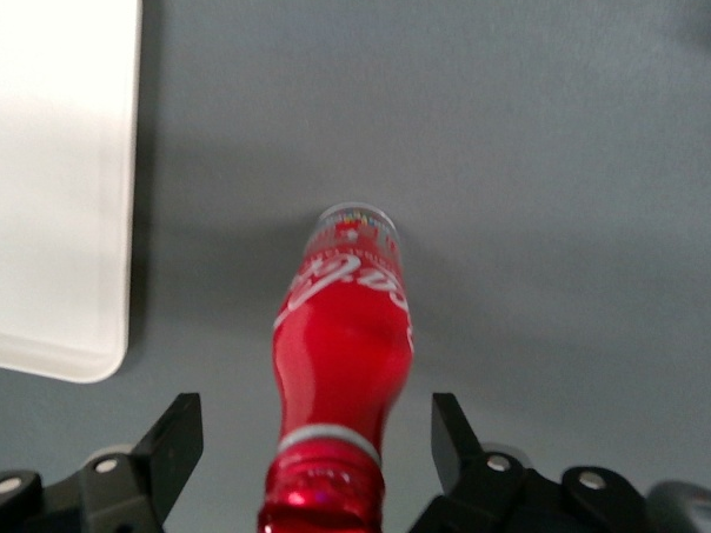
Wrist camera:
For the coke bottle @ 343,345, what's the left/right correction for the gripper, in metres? Right 0.011 metres
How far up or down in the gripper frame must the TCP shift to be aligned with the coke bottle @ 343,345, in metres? Up 0.027 metres
